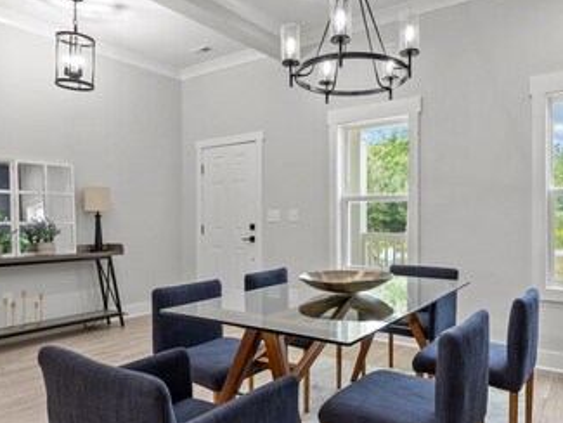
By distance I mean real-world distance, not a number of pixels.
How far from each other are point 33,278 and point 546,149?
15.6 feet

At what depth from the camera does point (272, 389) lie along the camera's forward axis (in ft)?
4.44

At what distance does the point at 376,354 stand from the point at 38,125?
12.8 feet

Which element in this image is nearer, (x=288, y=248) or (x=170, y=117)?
(x=288, y=248)

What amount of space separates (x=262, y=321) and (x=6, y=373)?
9.30ft

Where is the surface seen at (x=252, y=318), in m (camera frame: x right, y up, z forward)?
(-0.11, -0.43, 1.87)

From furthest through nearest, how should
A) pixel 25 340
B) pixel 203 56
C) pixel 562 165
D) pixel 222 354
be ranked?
1. pixel 203 56
2. pixel 25 340
3. pixel 562 165
4. pixel 222 354

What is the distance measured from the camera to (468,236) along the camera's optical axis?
12.0ft

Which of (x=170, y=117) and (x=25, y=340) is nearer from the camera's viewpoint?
(x=25, y=340)

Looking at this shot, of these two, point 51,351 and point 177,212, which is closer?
point 51,351

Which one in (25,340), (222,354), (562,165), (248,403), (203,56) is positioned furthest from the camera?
(203,56)

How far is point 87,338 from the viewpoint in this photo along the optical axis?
4585mm

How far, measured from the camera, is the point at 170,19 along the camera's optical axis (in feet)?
14.9

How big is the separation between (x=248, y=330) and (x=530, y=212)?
250 cm

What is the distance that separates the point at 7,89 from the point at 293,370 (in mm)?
4104

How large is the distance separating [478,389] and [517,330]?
16.1 inches

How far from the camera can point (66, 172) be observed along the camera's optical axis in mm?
4999

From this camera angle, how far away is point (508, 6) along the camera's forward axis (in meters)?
3.45

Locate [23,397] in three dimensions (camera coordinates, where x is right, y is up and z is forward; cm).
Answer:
(-166, -122, 320)

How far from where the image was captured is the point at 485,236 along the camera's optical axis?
140 inches

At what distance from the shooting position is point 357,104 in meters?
4.29

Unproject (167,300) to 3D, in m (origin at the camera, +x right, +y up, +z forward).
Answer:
(-0.55, -0.44, 2.33)

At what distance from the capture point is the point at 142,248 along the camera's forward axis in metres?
5.73
